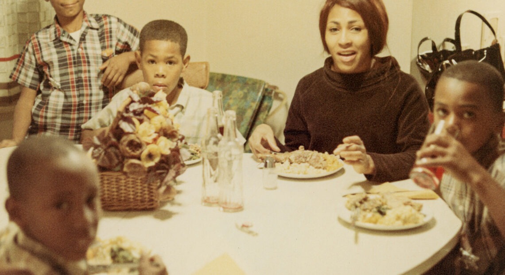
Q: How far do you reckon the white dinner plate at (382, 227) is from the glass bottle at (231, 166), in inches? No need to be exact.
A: Approximately 18 inches.
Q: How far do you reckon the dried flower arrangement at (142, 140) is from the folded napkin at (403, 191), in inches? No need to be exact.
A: Approximately 29 inches.
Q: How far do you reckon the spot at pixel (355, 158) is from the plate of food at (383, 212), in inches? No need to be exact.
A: Approximately 12 inches.
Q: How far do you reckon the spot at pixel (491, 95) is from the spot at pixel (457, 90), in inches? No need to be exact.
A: Approximately 3 inches.
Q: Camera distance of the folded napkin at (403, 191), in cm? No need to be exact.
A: It's about 219 centimetres away.
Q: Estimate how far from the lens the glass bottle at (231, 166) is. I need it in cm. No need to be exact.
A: Maybe 211 centimetres.
